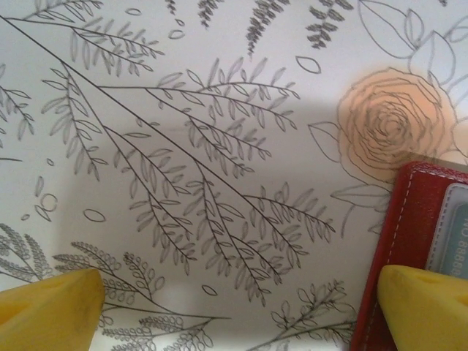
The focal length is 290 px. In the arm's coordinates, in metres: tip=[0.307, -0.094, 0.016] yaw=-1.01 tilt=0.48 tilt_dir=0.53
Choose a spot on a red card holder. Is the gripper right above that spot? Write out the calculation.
Red card holder: at (409, 234)
Spot straight below the gripper: (241, 276)
Offset right in the image ≈ 0.056 m
Offset up in the image ≈ 0.014 m
Image right, in the arm's axes = (cos(yaw), sin(yaw)) = (cos(-1.01), sin(-1.01)) = (0.532, -0.847)
Image up, in the arm's axes = (-sin(yaw), cos(yaw)) = (0.847, 0.532)
Move = offset right · image right + offset up · image up = 0.056 · (0.532, -0.847) + 0.014 · (0.847, 0.532) = (0.042, -0.040) m
New position = tip + move = (0.307, -0.094) + (0.042, -0.040) = (0.349, -0.134) m
Distance to move = √(0.042² + (-0.040)²) = 0.058 m
Lined up (within 0.02 m)? 0.058 ≥ 0.02, so no
